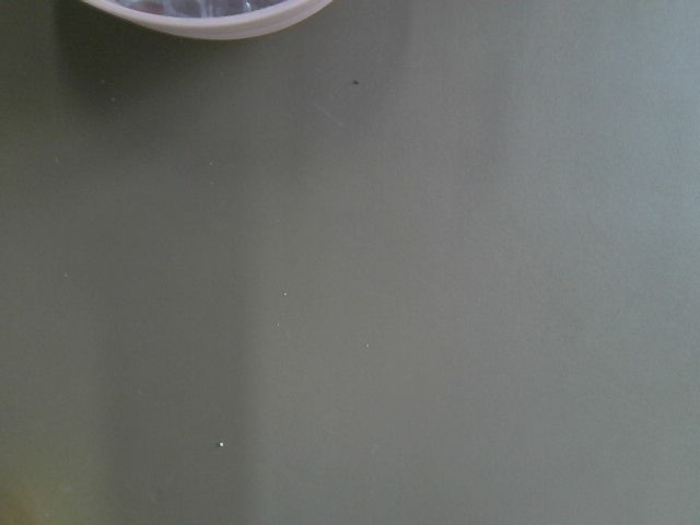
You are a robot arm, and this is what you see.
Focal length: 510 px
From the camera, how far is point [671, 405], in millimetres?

315 mm or so.

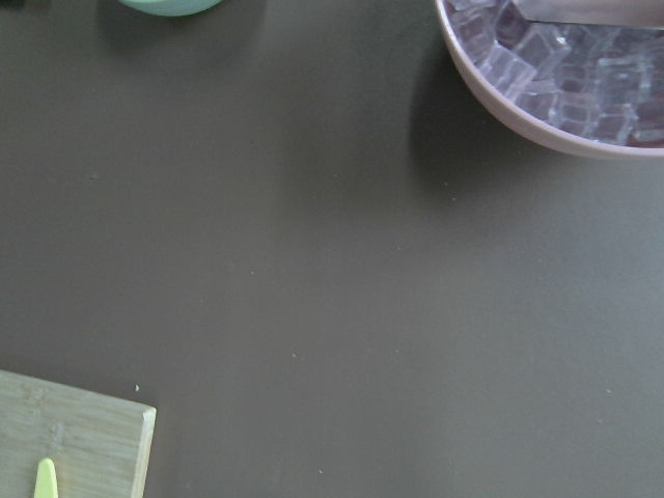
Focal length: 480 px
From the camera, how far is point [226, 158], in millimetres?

349 mm or so.

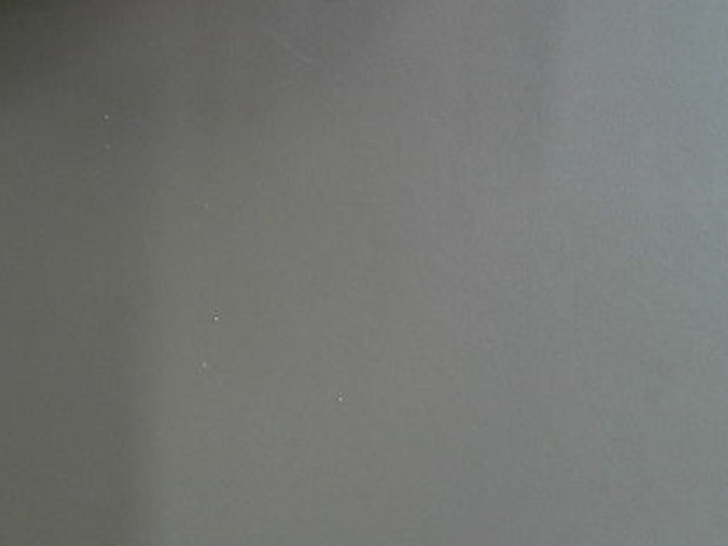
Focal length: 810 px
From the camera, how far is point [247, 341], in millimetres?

315 mm or so.

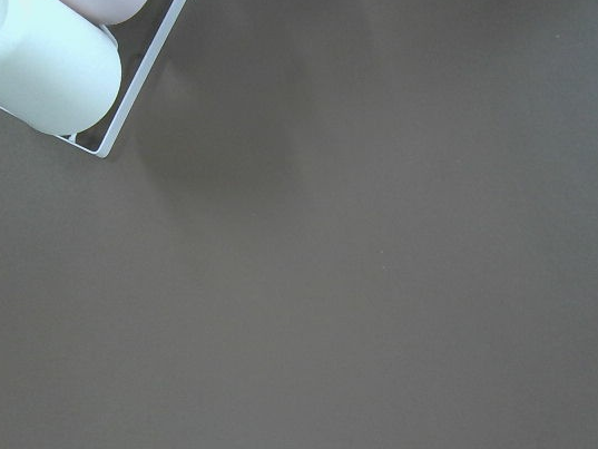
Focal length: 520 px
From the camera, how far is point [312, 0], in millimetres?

393 mm or so.

